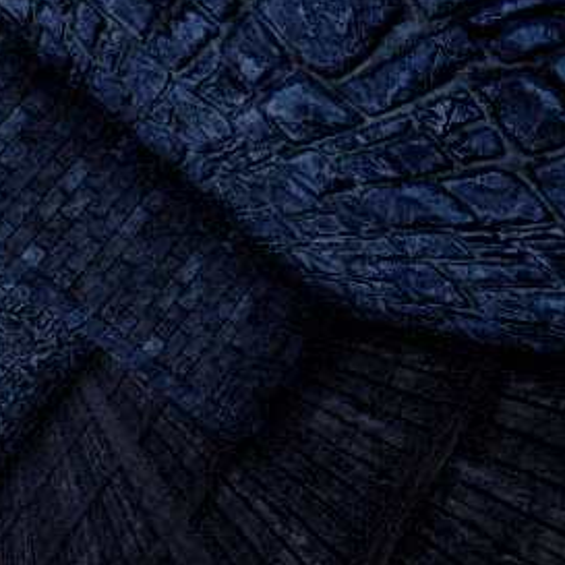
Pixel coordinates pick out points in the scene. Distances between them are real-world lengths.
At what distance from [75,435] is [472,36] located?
12.0 meters

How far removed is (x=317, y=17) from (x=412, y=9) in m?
0.55

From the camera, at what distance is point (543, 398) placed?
4.59m

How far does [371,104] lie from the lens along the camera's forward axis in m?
3.23

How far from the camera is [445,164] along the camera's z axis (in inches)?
130

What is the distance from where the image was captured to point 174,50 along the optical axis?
409 cm

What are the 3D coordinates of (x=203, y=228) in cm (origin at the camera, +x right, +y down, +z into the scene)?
(-84, -60, 701)

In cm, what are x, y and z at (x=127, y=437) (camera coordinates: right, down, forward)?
(-241, 234, 1045)

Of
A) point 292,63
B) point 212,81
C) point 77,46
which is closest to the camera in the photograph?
point 292,63

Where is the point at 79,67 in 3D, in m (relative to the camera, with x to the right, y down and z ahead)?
(-1.78, -1.90, 5.60)

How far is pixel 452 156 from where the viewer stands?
3195 mm

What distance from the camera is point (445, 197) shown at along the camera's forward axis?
360cm

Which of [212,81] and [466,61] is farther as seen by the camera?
[212,81]

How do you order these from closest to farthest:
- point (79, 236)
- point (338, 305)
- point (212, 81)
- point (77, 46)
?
point (212, 81), point (77, 46), point (79, 236), point (338, 305)

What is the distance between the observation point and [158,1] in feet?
11.9

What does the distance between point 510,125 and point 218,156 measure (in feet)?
10.1

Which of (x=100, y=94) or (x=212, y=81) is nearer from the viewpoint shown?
(x=212, y=81)

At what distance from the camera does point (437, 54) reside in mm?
2591

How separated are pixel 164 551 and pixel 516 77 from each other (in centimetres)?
636

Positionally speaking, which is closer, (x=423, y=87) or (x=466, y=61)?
(x=466, y=61)

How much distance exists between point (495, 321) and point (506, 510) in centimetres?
124

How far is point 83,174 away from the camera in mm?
6494

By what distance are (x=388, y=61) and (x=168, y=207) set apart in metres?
4.36
